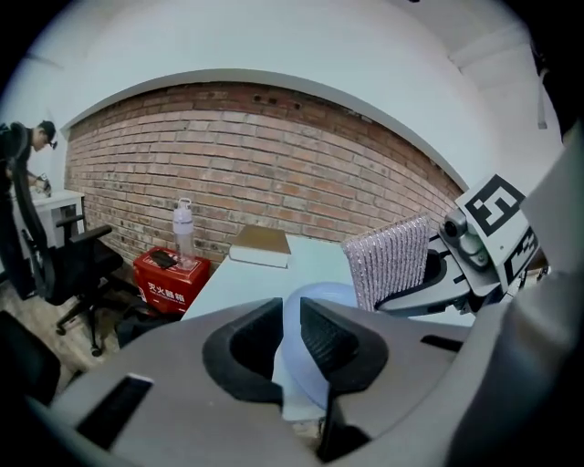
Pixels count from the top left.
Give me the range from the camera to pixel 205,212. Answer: Roughly 62 cm.
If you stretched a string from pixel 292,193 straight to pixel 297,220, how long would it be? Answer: Roughly 13 cm.
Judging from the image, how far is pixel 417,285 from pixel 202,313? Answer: Roughly 30 cm.
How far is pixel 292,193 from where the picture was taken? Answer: Roughly 65 cm.
